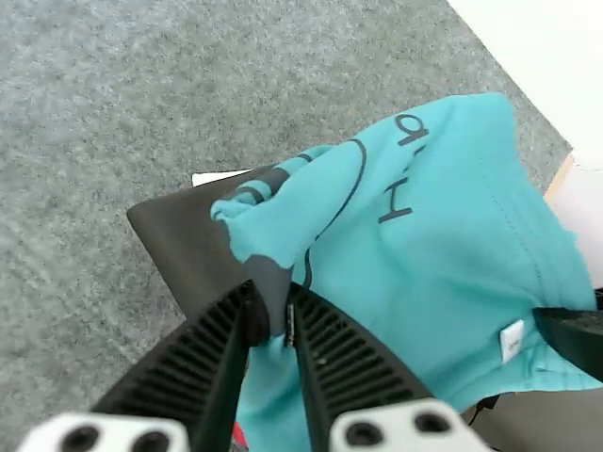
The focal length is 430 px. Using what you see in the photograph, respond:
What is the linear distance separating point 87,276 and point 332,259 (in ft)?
0.53

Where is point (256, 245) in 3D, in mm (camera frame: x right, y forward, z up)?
(-10, 126, -7)

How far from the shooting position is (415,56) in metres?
0.39

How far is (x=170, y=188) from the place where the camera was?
281mm

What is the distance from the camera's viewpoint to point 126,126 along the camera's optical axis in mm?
286

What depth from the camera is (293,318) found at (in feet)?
0.39

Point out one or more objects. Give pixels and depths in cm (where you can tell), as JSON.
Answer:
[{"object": "flat garment", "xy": [415, 254]}, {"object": "teal shirt", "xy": [443, 245], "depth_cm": 16.8}]

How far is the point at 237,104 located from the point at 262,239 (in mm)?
215

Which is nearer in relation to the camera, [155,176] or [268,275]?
[268,275]

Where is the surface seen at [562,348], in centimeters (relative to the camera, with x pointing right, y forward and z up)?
(10.5, 16.7, -5.0)

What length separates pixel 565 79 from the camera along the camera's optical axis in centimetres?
41.8

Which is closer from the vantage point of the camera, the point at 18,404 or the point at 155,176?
the point at 18,404

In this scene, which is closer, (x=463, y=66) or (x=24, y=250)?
(x=24, y=250)

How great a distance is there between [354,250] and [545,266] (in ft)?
0.27

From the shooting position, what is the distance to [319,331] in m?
0.11

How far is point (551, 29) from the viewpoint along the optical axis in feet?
1.28

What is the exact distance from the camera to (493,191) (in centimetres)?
16.9

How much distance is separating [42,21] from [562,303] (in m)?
0.35
